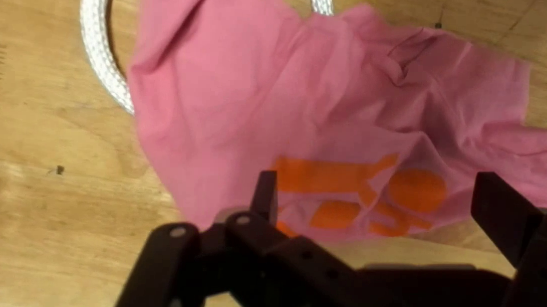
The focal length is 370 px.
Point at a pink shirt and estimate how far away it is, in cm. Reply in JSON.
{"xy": [356, 103], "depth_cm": 23.3}
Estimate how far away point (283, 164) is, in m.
0.222
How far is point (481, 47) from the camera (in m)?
0.248
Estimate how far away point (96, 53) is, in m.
0.225
